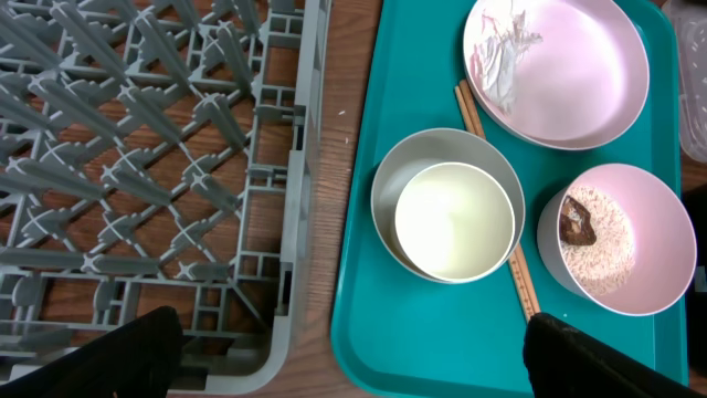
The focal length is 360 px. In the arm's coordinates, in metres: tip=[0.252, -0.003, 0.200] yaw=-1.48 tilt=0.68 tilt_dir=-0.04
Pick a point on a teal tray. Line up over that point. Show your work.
Teal tray: pixel (428, 336)
Where the gripper would land: (326, 294)
Gap right in the image: about 0.084 m
Gap up in the image: about -0.034 m
Image right, in the arm's axes = (cos(yaw), sin(yaw)) = (cos(-1.48), sin(-1.48)) = (0.091, -0.996)
Image up, in the arm's axes = (-sin(yaw), cos(yaw)) = (0.996, 0.091)
Move = gap right * image right + gap up * image up = 0.084 * (0.091, -0.996) + (-0.034) * (0.996, 0.091) = (-0.026, -0.087) m
New position = tip + move = (0.252, -0.003) + (-0.026, -0.087) = (0.226, -0.090) m
Length of the move = sqrt((-0.026)^2 + (-0.087)^2) = 0.091 m
Lined up already (within 0.02 m)? 0.091 >= 0.02, so no
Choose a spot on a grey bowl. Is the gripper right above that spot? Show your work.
Grey bowl: pixel (438, 145)
Where the gripper would land: (326, 294)
Gap right in the image: about 0.084 m
Gap up in the image: about 0.118 m
Image right, in the arm's axes = (cos(yaw), sin(yaw)) = (cos(-1.48), sin(-1.48)) = (0.091, -0.996)
Image up, in the arm's axes = (-sin(yaw), cos(yaw)) = (0.996, 0.091)
Move = gap right * image right + gap up * image up = 0.084 * (0.091, -0.996) + 0.118 * (0.996, 0.091) = (0.125, -0.073) m
New position = tip + move = (0.252, -0.003) + (0.125, -0.073) = (0.377, -0.076) m
Length of the move = sqrt(0.125^2 + (-0.073)^2) = 0.145 m
Lined up (within 0.02 m)? 0.145 >= 0.02, so no
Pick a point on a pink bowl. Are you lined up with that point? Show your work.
Pink bowl: pixel (582, 73)
Where the gripper would land: (326, 294)
Gap right in the image: about 0.251 m
Gap up in the image: about 0.216 m
Image right, in the arm's axes = (cos(yaw), sin(yaw)) = (cos(-1.48), sin(-1.48)) = (0.091, -0.996)
Image up, in the arm's axes = (-sin(yaw), cos(yaw)) = (0.996, 0.091)
Move = gap right * image right + gap up * image up = 0.251 * (0.091, -0.996) + 0.216 * (0.996, 0.091) = (0.238, -0.230) m
New position = tip + move = (0.252, -0.003) + (0.238, -0.230) = (0.490, -0.233) m
Length of the move = sqrt(0.238^2 + (-0.230)^2) = 0.331 m
Lined up (within 0.02 m)? 0.331 >= 0.02, so no
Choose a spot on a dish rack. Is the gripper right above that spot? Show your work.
Dish rack: pixel (102, 55)
Where the gripper would land: (326, 294)
Gap right in the image: about -0.174 m
Gap up in the image: about 0.171 m
Image right, in the arm's axes = (cos(yaw), sin(yaw)) = (cos(-1.48), sin(-1.48)) = (0.091, -0.996)
Image up, in the arm's axes = (-sin(yaw), cos(yaw)) = (0.996, 0.091)
Move = gap right * image right + gap up * image up = -0.174 * (0.091, -0.996) + 0.171 * (0.996, 0.091) = (0.154, 0.189) m
New position = tip + move = (0.252, -0.003) + (0.154, 0.189) = (0.406, 0.186) m
Length of the move = sqrt(0.154^2 + 0.189^2) = 0.244 m
Lined up (within 0.02 m)? 0.244 >= 0.02, so no
